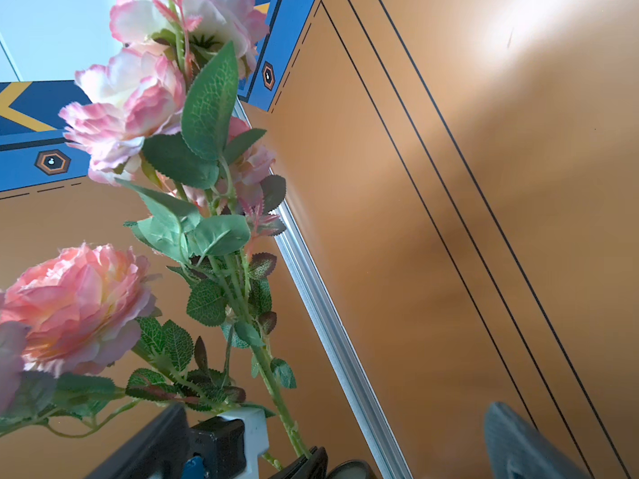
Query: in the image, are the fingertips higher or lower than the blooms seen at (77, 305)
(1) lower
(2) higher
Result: (1)
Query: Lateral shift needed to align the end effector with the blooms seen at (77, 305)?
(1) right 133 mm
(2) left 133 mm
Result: (2)
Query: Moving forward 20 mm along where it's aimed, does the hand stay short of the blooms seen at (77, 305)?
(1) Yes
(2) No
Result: (1)
